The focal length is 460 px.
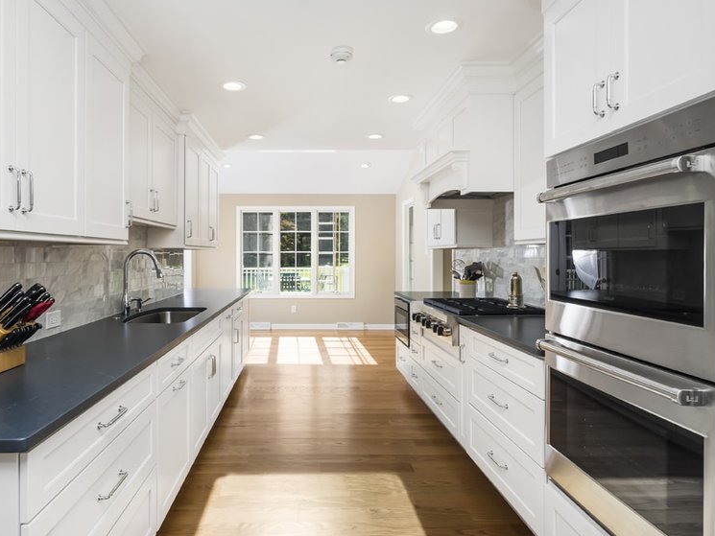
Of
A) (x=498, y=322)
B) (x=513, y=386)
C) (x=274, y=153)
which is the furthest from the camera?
(x=274, y=153)

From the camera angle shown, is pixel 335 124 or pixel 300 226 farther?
pixel 300 226

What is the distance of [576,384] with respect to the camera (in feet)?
5.36

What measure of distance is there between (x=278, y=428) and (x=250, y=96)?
2382mm

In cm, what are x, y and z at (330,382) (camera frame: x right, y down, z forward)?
(-28, 115, 456)

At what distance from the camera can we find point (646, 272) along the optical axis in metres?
1.36

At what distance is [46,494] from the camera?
964 millimetres

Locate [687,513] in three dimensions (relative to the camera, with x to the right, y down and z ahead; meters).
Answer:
(0.80, 0.61, 1.19)

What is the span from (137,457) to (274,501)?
3.11ft

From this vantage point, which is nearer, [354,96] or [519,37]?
[519,37]

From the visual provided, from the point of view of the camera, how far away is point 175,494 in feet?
6.70

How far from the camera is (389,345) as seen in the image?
6.58 m

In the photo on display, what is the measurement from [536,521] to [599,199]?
127 centimetres

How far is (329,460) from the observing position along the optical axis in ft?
9.07

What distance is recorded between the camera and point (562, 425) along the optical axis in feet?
5.61

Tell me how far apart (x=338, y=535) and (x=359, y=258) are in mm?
6322

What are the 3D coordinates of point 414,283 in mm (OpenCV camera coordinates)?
(854, 250, 7318)

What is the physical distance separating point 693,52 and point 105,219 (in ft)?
6.92

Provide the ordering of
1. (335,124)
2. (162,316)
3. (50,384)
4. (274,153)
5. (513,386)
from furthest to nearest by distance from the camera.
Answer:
(274,153)
(335,124)
(162,316)
(513,386)
(50,384)

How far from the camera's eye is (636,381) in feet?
4.36

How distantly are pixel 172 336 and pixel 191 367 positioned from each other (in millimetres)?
352

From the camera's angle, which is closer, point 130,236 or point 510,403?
point 510,403

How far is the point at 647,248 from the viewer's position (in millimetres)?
1359
